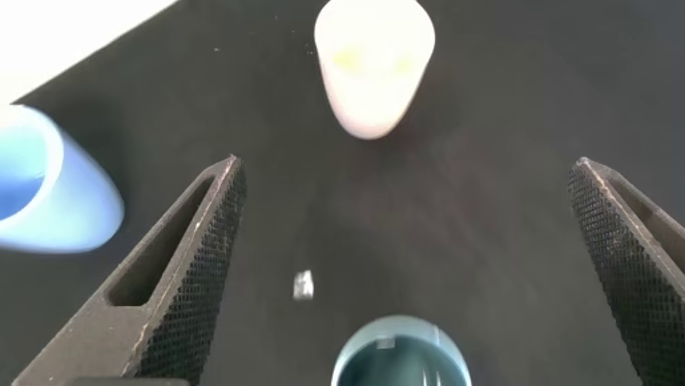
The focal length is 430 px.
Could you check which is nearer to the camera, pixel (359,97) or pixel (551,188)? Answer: Pixel (359,97).
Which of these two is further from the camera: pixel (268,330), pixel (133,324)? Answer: Pixel (268,330).
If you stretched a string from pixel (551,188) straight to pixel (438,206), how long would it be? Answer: 95mm.
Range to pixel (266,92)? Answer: 362mm.
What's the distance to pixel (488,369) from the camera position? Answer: 293mm.
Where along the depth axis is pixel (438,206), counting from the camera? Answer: 332mm.
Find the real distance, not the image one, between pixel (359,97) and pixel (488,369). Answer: 207mm.
